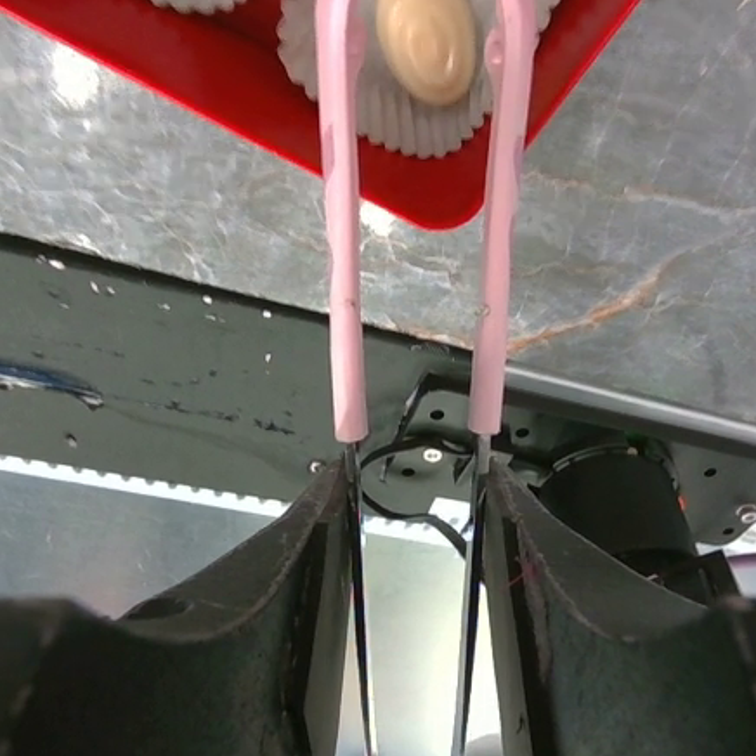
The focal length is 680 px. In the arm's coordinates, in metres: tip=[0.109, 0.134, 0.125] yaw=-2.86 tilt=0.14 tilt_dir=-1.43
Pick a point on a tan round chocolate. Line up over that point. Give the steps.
Tan round chocolate: pixel (423, 14)
Going straight down, the gripper lands at: (411, 213)
Gap right in the picture ≈ 0.003 m
Gap up in the picture ≈ 0.069 m
Picture right, in the arm's axes = (cos(yaw), sin(yaw)) = (cos(-2.86), sin(-2.86)) = (-0.961, -0.278)
Picture up, in the arm's axes = (-sin(yaw), cos(yaw)) = (0.278, -0.961)
Move = gap right · picture right + gap up · picture up = 0.003 · (-0.961, -0.278) + 0.069 · (0.278, -0.961) = (0.016, -0.067) m
Target = tip + move = (0.109, 0.134) + (0.016, -0.067) = (0.125, 0.067) m
Length of the move = √(0.016² + (-0.067)²) = 0.069 m
Lined up before moving (within 0.02 m)? 0.069 ≥ 0.02, so no
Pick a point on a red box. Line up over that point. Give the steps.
Red box: pixel (212, 63)
Going straight down, the gripper lands at: (411, 213)
Gap right in the picture ≈ -0.049 m
Gap up in the picture ≈ 0.062 m
Picture right, in the arm's axes = (cos(yaw), sin(yaw)) = (cos(-2.86), sin(-2.86)) = (-0.961, -0.278)
Picture up, in the arm's axes = (-sin(yaw), cos(yaw)) = (0.278, -0.961)
Move = gap right · picture right + gap up · picture up = -0.049 · (-0.961, -0.278) + 0.062 · (0.278, -0.961) = (0.064, -0.046) m
Target = tip + move = (0.109, 0.134) + (0.064, -0.046) = (0.173, 0.088) m
Length of the move = √(0.064² + (-0.046)²) = 0.079 m
Lined up before moving (within 0.02 m)? 0.079 ≥ 0.02, so no
